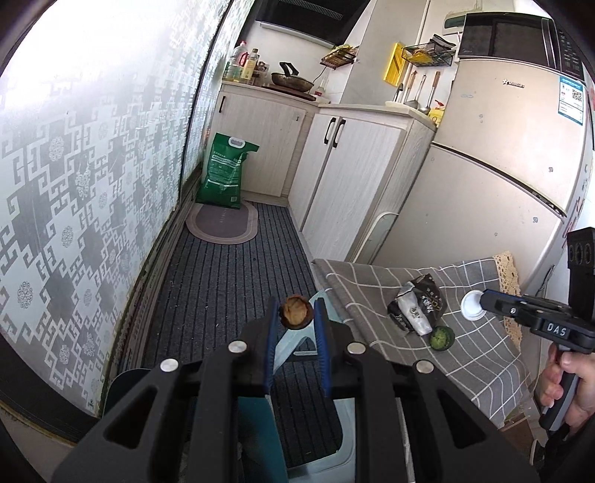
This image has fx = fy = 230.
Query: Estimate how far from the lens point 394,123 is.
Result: Point 394,123 sits about 21.8 in away.
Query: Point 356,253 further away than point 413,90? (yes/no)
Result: no
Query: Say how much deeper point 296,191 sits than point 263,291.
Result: It's 19.9 in farther away.
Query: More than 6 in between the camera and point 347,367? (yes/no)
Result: no
